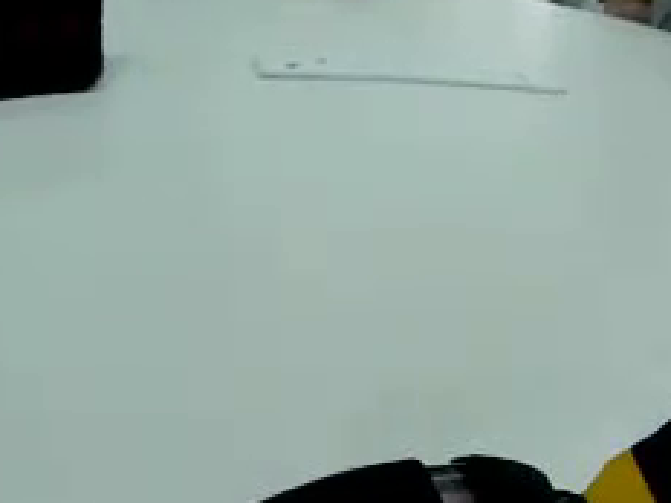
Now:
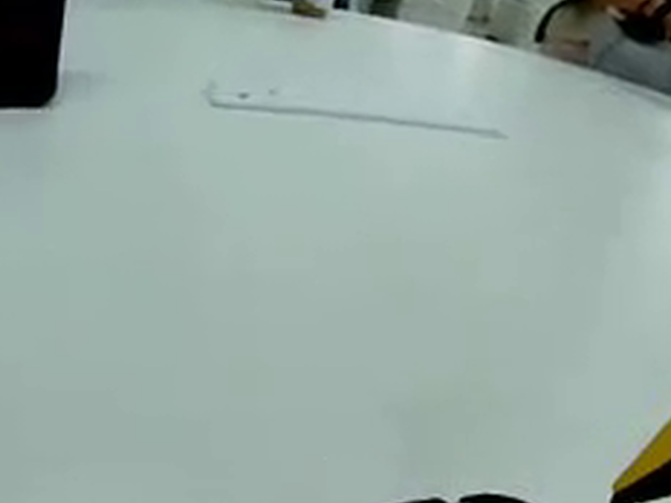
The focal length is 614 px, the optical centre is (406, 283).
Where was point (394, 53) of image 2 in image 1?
[448, 19]
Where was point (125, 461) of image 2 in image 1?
[151, 433]
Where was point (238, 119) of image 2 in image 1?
[285, 91]
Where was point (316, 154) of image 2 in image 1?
[364, 121]
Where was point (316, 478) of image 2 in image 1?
[345, 448]
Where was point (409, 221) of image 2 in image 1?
[458, 183]
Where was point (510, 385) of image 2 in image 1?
[558, 349]
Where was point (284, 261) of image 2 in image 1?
[326, 229]
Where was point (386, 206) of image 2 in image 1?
[434, 170]
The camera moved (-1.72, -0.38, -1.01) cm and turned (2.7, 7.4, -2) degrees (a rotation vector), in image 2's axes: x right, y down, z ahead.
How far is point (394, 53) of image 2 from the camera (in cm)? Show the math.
Match in image 1: (448, 19)
Lens distortion: too large to triangulate
Estimated depth ~ 84.2 cm
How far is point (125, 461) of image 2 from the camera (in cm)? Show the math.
Match in image 1: (151, 433)
Lens distortion: too large to triangulate
Estimated depth ~ 18.5 cm
